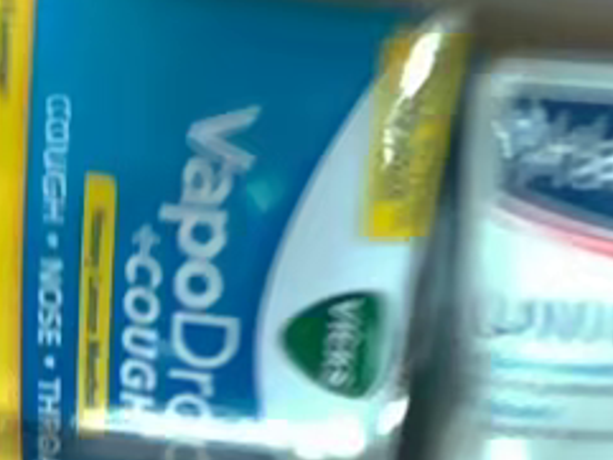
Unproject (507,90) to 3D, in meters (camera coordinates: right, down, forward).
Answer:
(0.031, -0.021, 0.128)

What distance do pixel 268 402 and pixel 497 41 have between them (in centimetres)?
8.6

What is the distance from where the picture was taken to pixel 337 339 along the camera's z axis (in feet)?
0.475

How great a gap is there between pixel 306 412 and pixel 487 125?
0.060 m

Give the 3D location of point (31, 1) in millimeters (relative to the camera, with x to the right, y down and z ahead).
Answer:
(-45, -37, 138)

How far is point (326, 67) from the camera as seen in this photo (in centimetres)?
13.7

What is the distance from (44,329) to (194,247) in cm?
3.1

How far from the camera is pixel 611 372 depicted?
13.7 centimetres

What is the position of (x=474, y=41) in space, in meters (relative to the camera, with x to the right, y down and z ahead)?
(0.034, -0.038, 0.170)

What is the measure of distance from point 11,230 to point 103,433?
4.0cm

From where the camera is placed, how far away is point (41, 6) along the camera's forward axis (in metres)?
0.138

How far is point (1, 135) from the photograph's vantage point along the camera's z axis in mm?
141

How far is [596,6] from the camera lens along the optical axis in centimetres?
16.7

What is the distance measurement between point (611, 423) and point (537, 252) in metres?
0.035

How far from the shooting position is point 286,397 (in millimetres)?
147

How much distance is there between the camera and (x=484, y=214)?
0.434 feet

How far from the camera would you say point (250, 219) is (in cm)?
14.1

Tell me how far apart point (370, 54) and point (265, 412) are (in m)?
0.065
